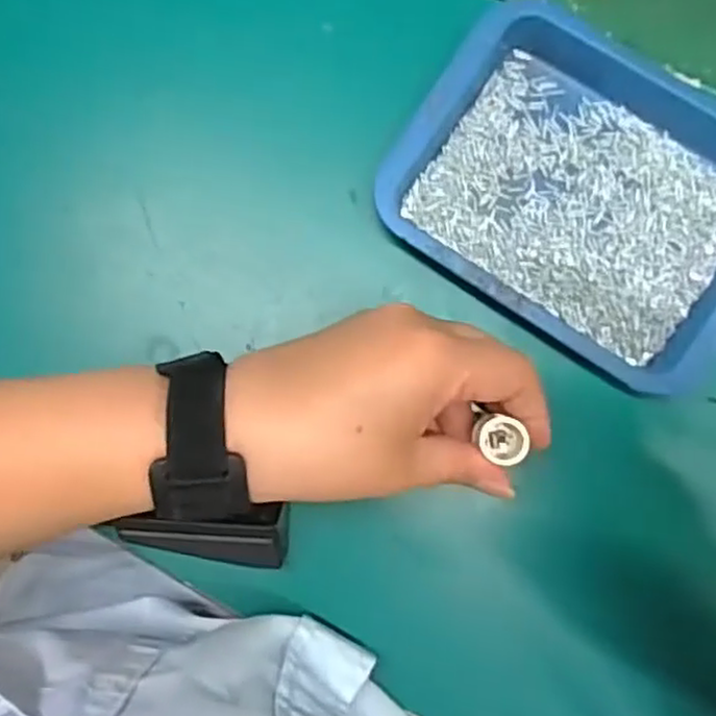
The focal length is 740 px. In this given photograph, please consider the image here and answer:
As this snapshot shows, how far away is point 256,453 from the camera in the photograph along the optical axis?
0.264 metres

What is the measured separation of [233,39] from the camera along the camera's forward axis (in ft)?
1.131

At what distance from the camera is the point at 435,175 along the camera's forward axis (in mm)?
335

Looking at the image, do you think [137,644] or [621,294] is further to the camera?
[621,294]

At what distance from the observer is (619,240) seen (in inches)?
13.25

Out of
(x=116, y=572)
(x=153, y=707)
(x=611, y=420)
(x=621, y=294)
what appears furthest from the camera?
(x=116, y=572)

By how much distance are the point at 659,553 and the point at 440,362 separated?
0.161 metres

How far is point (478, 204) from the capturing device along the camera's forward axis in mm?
337

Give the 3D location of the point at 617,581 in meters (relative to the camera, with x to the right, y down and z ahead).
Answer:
(0.118, 0.103, 0.361)

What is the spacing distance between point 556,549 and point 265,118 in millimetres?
250

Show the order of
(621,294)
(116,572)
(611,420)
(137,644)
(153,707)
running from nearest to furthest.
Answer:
(153,707)
(137,644)
(621,294)
(611,420)
(116,572)

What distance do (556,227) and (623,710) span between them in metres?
0.216

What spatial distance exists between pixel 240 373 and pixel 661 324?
184 millimetres

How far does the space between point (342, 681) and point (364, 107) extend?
0.251 metres

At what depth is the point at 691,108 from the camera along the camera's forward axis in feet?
1.104

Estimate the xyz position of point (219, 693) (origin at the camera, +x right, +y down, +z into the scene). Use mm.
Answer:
(-47, 111, 245)

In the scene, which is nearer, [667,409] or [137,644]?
[137,644]

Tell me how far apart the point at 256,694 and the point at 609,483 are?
0.197 m

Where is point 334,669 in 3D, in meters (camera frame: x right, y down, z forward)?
(-0.011, 0.124, 0.301)

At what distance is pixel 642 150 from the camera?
0.339 metres

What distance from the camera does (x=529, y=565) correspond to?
1.227ft

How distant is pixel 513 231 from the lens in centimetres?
33.7

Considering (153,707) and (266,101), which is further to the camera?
(266,101)
